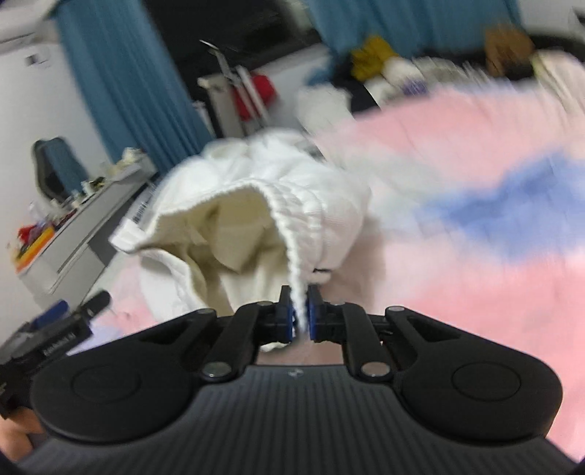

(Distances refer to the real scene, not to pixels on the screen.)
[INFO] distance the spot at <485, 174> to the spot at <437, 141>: 119 mm
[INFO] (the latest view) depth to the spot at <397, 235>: 310 mm
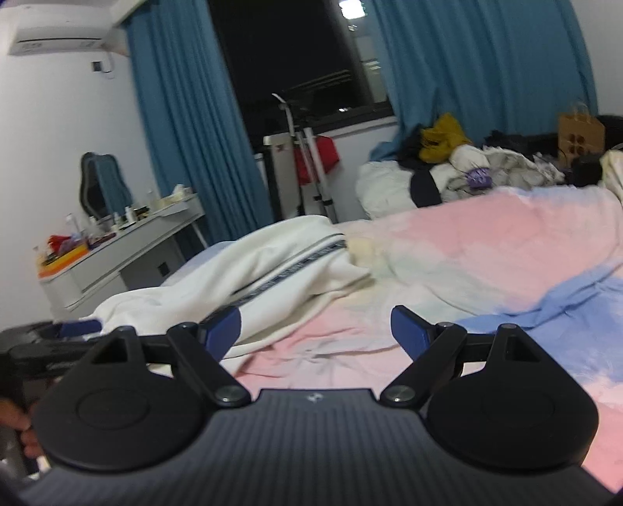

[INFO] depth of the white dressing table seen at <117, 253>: 1234 mm
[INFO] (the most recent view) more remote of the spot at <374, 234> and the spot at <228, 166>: The spot at <228, 166>
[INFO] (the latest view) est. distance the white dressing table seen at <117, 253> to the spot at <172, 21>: 1710 mm
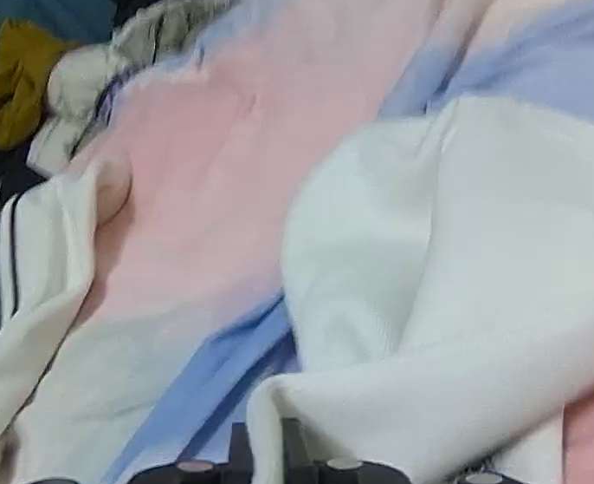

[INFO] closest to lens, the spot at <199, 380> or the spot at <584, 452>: The spot at <584, 452>
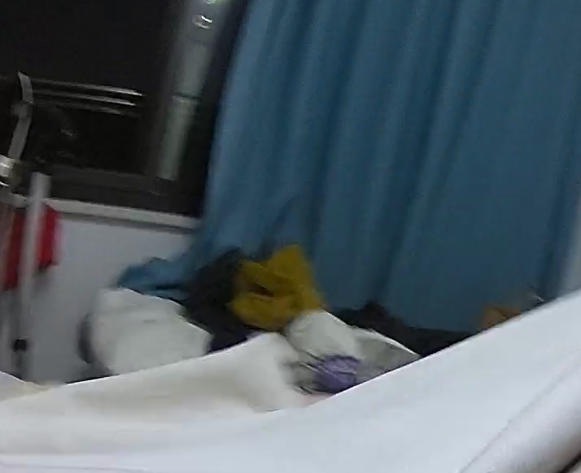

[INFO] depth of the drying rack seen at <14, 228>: 1389 mm
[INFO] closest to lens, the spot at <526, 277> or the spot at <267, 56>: The spot at <267, 56>
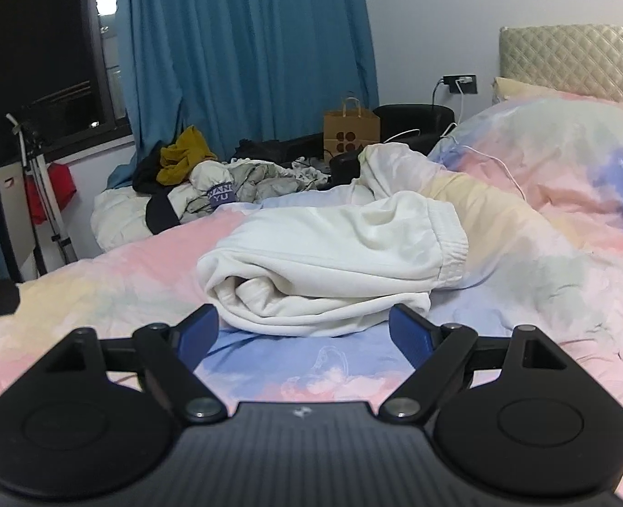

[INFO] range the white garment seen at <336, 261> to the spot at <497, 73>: 1312 mm
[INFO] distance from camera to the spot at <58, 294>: 522 mm
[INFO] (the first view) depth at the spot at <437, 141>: 421 mm
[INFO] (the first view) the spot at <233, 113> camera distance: 1154 mm
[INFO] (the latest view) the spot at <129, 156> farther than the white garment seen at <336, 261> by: 1070 mm
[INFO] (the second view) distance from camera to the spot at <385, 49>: 1224 mm
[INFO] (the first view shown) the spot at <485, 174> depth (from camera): 334 mm
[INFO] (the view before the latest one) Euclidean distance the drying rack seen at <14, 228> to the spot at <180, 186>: 623 mm
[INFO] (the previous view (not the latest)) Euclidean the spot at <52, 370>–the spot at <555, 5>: 2138 mm
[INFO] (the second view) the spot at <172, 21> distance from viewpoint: 1460 mm
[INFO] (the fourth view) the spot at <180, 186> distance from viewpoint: 1908 mm
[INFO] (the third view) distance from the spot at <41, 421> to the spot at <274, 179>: 199 mm
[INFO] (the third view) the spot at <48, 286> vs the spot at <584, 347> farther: The spot at <48, 286>
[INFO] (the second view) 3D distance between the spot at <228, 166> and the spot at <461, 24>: 1711 mm
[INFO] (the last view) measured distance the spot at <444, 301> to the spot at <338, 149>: 1361 mm
